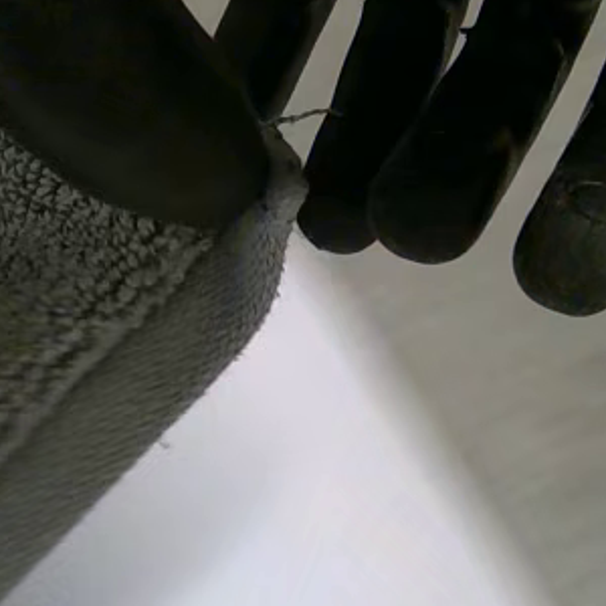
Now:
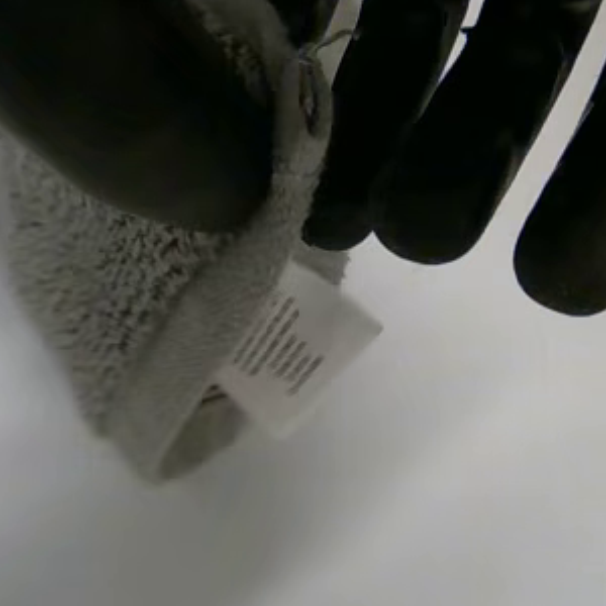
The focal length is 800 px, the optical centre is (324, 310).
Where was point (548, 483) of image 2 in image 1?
out of view
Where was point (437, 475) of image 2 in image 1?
out of view
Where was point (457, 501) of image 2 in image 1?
out of view
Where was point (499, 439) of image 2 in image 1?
out of view
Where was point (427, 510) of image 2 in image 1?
out of view
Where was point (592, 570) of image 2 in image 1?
out of view
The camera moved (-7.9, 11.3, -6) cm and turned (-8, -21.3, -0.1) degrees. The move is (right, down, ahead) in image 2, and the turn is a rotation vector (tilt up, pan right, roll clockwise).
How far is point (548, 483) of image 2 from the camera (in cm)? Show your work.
In image 1: out of view, so can't triangulate
Depth by eye ≈ 36.3 cm
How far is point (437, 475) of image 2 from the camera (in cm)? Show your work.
In image 1: out of view, so can't triangulate
Depth by eye ≈ 33.0 cm
